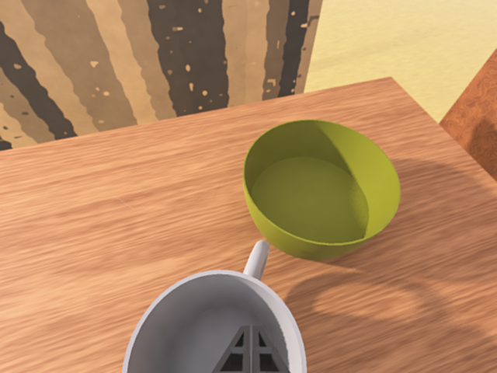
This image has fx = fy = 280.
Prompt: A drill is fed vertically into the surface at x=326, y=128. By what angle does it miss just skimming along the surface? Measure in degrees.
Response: 3 deg

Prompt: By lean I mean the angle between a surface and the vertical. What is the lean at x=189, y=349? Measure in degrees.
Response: 90 deg

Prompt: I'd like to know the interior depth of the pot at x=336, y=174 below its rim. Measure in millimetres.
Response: 47 millimetres

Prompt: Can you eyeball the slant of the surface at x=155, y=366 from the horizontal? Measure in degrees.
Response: 88 deg

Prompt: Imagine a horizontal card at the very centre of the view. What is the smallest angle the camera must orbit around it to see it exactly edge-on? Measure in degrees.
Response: 55 deg

